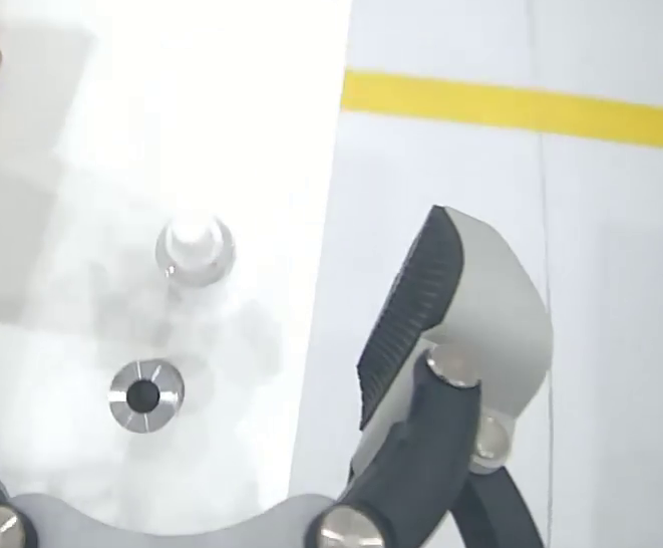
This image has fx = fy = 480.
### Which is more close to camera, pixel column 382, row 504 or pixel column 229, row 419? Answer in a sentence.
It looks like pixel column 382, row 504 is nearer.

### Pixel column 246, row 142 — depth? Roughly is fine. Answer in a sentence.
It's roughly 0.34 meters from the lens.

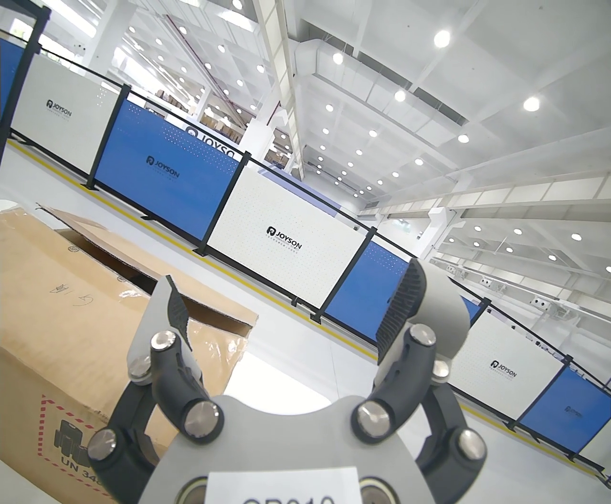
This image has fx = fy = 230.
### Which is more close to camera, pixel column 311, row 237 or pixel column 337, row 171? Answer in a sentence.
It looks like pixel column 311, row 237 is nearer.

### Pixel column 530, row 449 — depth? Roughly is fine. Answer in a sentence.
It's roughly 2.08 meters from the lens.

